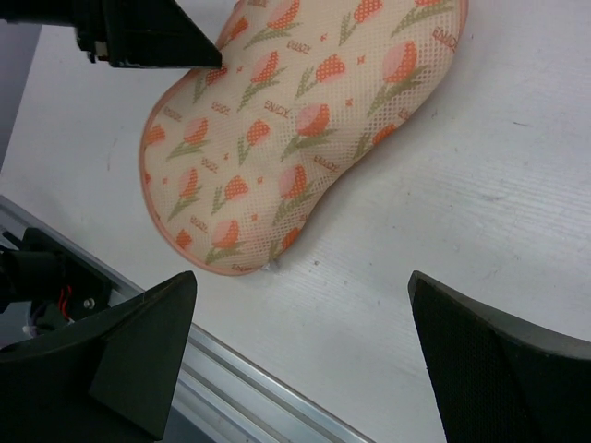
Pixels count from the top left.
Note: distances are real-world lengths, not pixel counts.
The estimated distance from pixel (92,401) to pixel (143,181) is 30 centimeters.
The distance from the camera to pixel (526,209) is 26 centimeters.
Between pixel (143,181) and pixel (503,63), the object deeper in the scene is pixel (143,181).
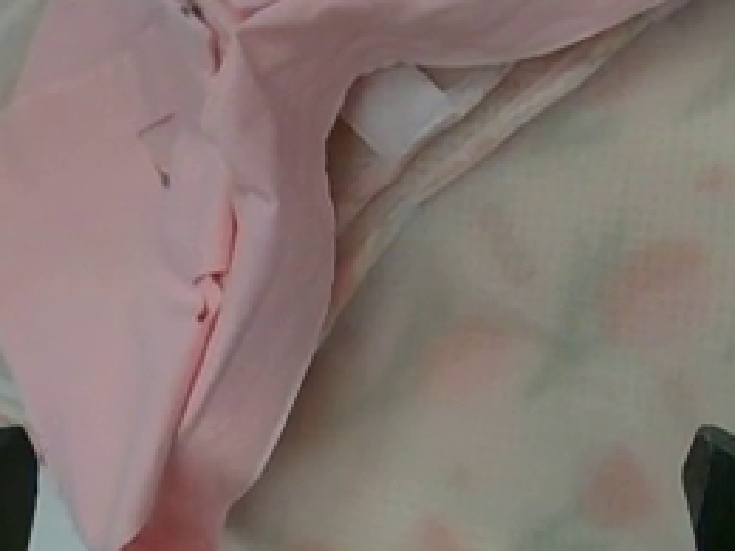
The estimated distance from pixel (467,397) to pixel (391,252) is 4 centimeters.
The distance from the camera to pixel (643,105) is 26 centimeters.
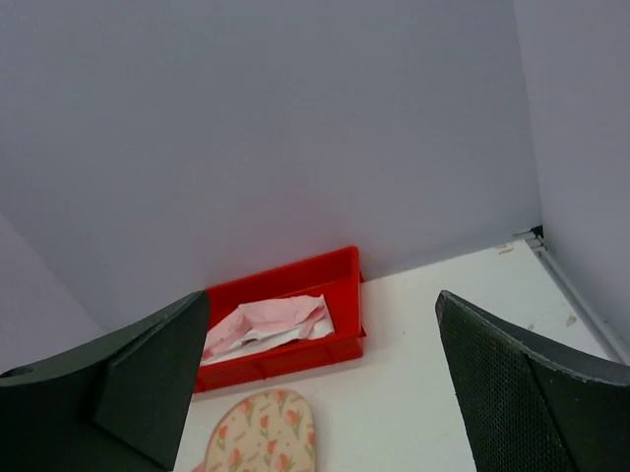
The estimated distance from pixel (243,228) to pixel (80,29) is 50 centimeters.
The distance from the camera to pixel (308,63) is 72 centimeters.
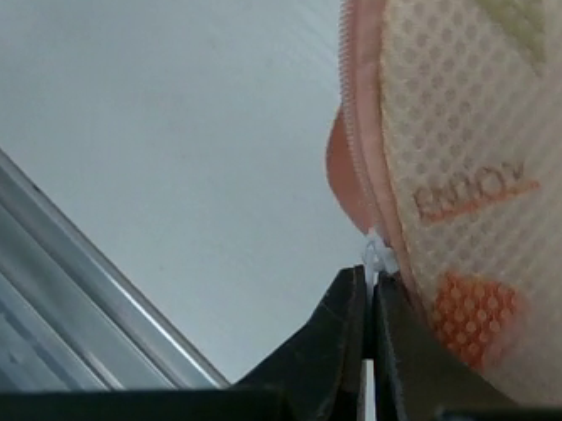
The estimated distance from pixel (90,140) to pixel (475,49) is 20 centimeters.
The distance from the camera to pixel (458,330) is 13 centimeters.
